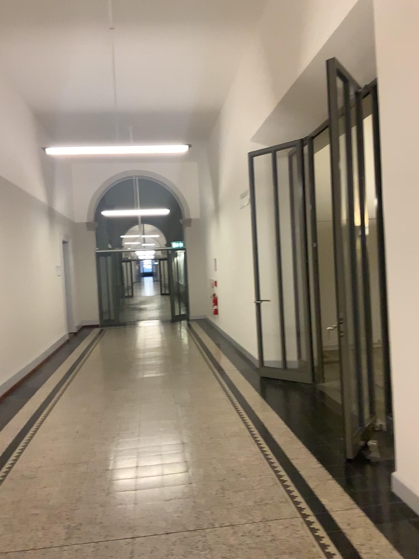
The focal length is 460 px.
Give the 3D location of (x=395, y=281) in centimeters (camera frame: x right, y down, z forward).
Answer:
(120, 5, 297)

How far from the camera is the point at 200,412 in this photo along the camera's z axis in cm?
486

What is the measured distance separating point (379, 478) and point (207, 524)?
128 cm

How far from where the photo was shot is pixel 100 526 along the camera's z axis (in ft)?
9.30

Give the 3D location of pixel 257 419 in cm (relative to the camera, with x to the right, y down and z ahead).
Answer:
(48, 143, 457)

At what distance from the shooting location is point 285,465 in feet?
11.6

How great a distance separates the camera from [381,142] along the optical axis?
2.93 metres

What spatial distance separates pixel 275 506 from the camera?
9.73 ft

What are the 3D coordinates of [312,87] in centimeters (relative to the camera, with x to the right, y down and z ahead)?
(103, -185, 462)

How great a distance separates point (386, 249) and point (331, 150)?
37.5 inches

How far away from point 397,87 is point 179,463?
10.1 feet

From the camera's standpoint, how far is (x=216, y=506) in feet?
9.82

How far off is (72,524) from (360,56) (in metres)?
4.08

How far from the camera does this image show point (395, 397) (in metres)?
3.03

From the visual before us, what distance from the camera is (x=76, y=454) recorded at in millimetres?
3984

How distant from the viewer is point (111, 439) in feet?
14.1

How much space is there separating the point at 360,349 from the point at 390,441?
94 cm
